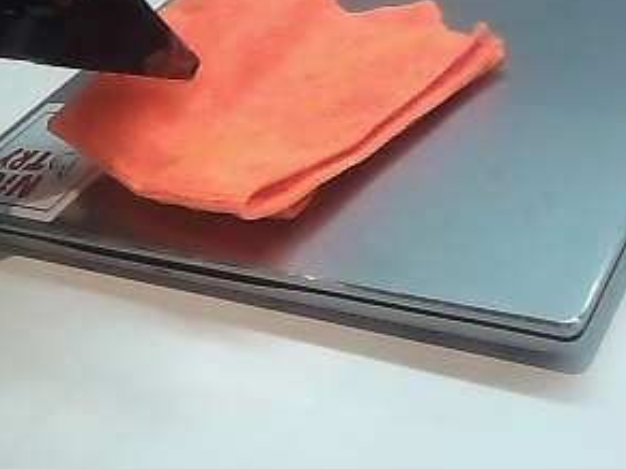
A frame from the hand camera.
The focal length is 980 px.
distance camera to the white-and-red sticker - 46.5 cm
pixel 20,257 z-depth - 43.6 cm
pixel 435,457 distance from lens - 29.5 cm
